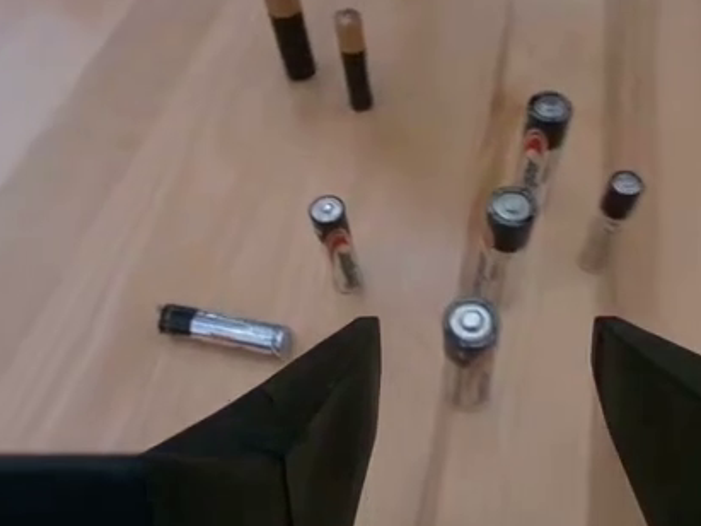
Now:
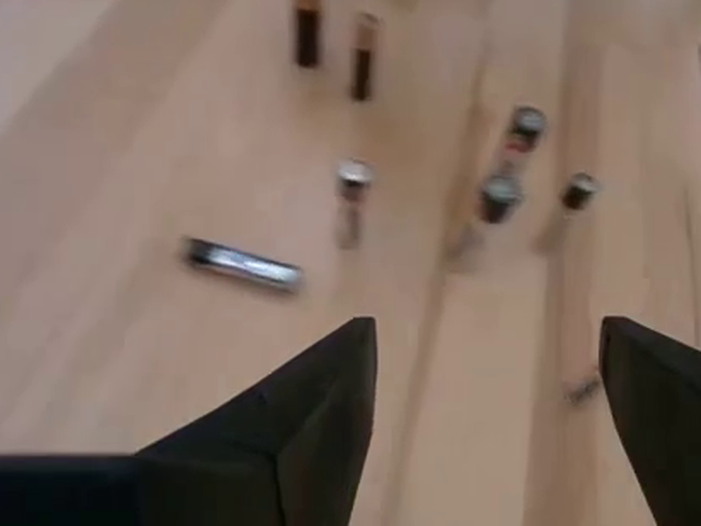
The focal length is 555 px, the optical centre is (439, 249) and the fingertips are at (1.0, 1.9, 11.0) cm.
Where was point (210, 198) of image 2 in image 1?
[190, 254]
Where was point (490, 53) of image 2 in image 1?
[514, 27]
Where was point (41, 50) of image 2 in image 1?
[29, 106]
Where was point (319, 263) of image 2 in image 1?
[314, 317]
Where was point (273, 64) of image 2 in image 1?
[265, 82]
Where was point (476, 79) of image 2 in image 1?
[500, 61]
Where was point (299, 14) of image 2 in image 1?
[274, 23]
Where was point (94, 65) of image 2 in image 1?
[79, 115]
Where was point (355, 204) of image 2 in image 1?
[337, 245]
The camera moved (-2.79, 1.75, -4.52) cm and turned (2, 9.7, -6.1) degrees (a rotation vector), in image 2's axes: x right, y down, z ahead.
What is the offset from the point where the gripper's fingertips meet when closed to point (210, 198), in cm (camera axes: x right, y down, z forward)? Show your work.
Same point in image 1: (190, 254)
Lens distortion: small
Without the rotation = (190, 254) rotated by (-2, -9.7, 6.1) degrees = (67, 240)
Shift in x = 67 − 210 = -143 px
Pixels from centre = 67 − 439 = -372 px
Depth = (focal length × move right − pixels from centre × move ahead) ÷ shift = (555 × (-2.79) − (-372) × (-4.52)) ÷ (-143) = (-1548.45 − 1681.44) ÷ (-143) = -3229.89 ÷ (-143) = 22.6 cm
Right of the camera = (x − centre x) × depth ÷ focal length = (210 − 439) × 22.6 ÷ 555 = -9.3 cm
Down from the camera = (y − centre y) × depth ÷ focal length = (198 − 249) × 22.6 ÷ 555 = -2.1 cm
From the fingertips = (right, down, depth) − fingertips = (-9.3, -2.1, 22.6) − (1.0, 1.9, 11.0) = (-10.3, -4.0, 11.6) cm
Would the fingertips close on that exact spot? no
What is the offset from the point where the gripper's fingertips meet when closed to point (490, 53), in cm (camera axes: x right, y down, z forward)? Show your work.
Same point in image 1: (514, 27)
Lens distortion: small
Without the rotation = (514, 27) rotated by (-2, -9.7, 6.1) degrees = (441, 56)
Shift in x = 441 − 490 = -49 px
Pixels from centre = 441 − 439 = 2 px
Depth = (focal length × move right − pixels from centre × move ahead) ÷ shift = (555 × (-2.79) − 2 × (-4.52)) ÷ (-49) = (-1548.45 − (-9.04)) ÷ (-49) = -1539.41 ÷ (-49) = 31.4 cm
Right of the camera = (x − centre x) × depth ÷ focal length = (490 − 439) × 31.4 ÷ 555 = 2.9 cm
Down from the camera = (y − centre y) × depth ÷ focal length = (53 − 249) × 31.4 ÷ 555 = -11.1 cm
From the fingertips = (right, down, depth) − fingertips = (2.9, -11.1, 31.4) − (1.0, 1.9, 11.0) = (1.9, -13.0, 20.4) cm
Would the fingertips close on that exact spot? no
